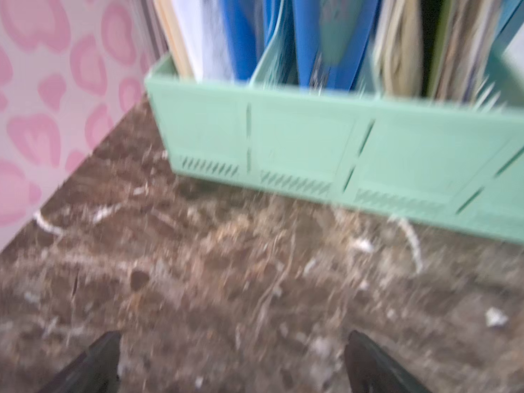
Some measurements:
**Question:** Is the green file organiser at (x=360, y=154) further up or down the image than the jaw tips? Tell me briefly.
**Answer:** In the image, the green file organiser at (x=360, y=154) appears further up.

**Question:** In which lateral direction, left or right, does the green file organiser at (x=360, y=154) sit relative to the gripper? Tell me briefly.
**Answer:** Looks like right.

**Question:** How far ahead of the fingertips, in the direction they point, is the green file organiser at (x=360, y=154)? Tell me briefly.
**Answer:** Roughly 10.7 cm ahead of the tips.

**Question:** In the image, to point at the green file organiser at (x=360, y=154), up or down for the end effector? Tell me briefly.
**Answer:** Direction: up.

